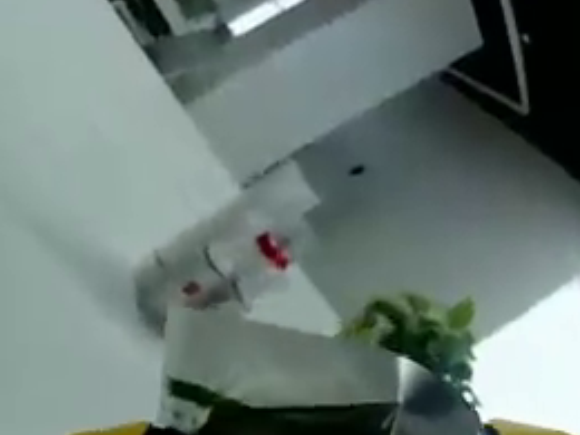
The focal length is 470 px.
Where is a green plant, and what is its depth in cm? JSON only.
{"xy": [407, 324], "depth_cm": 111.1}
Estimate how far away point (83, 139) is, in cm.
47.3
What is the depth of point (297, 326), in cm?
102.7
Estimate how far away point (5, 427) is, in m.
0.181
